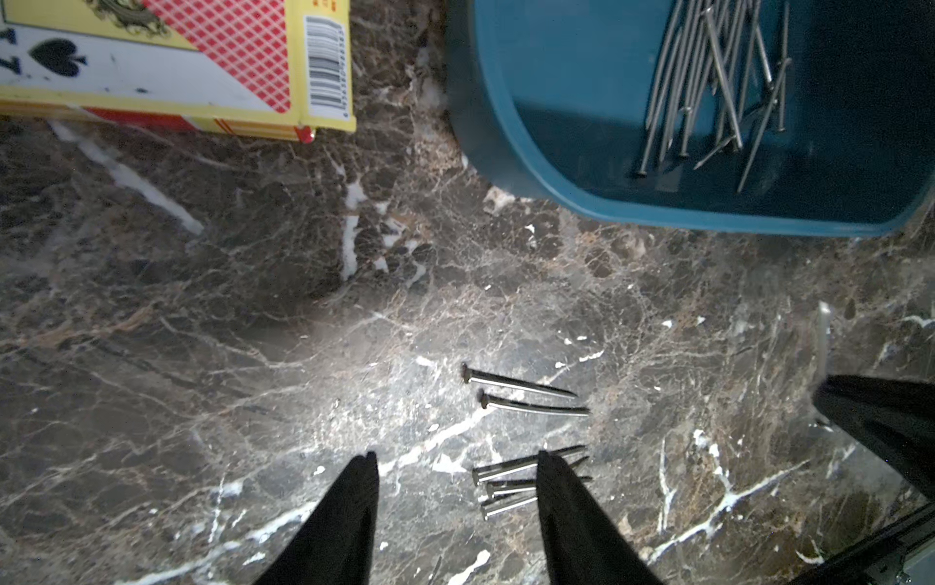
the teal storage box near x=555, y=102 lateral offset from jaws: Right: 0.046 m
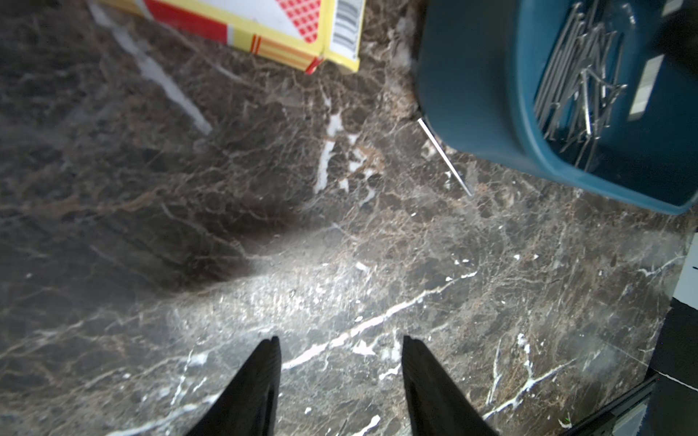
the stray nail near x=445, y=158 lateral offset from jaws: Right: 0.066 m
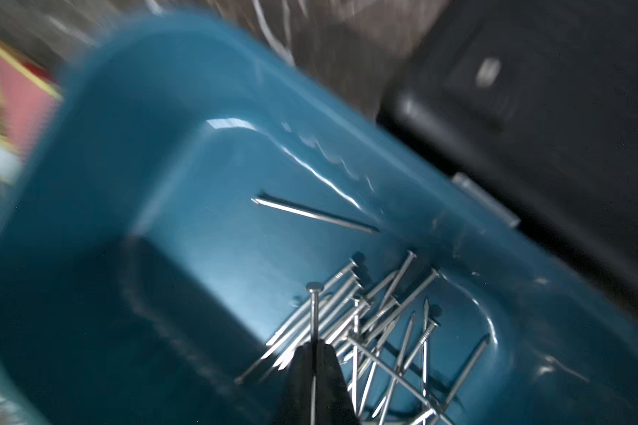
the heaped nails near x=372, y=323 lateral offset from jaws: Right: 0.034 m
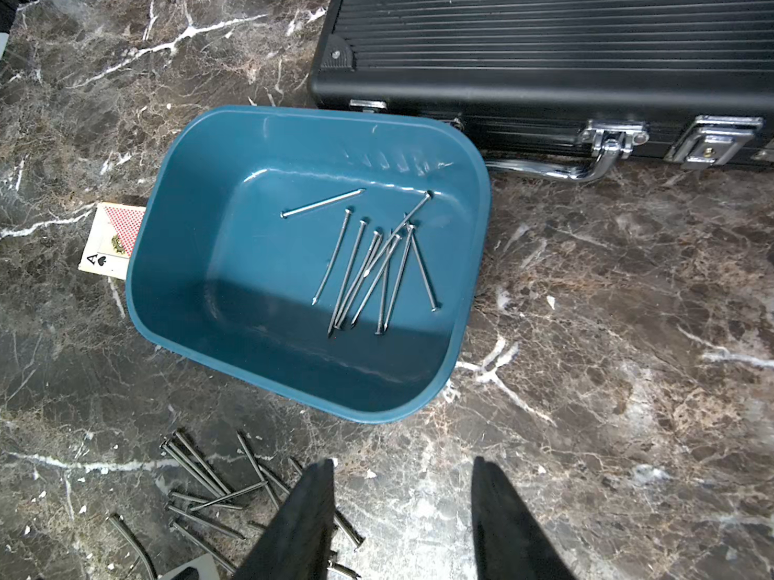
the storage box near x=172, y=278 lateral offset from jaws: Left: 0.181 m
